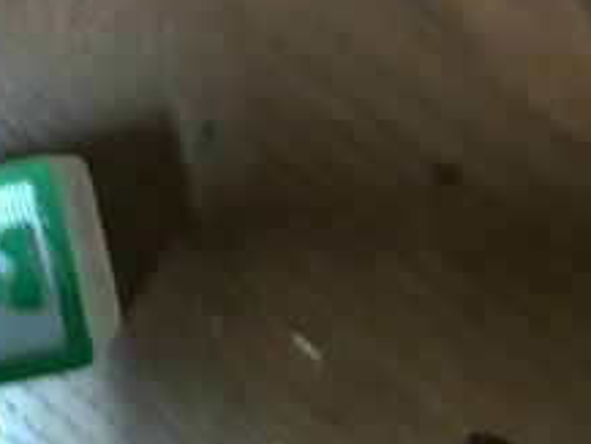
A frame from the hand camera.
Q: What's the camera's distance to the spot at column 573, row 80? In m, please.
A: It's roughly 0.151 m from the lens.
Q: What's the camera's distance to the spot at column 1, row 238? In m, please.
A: It's roughly 0.113 m from the lens.
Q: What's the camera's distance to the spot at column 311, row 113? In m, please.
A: It's roughly 0.148 m from the lens.
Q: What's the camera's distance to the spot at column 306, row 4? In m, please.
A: It's roughly 0.147 m from the lens.
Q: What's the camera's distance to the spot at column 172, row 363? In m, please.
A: It's roughly 0.149 m from the lens.
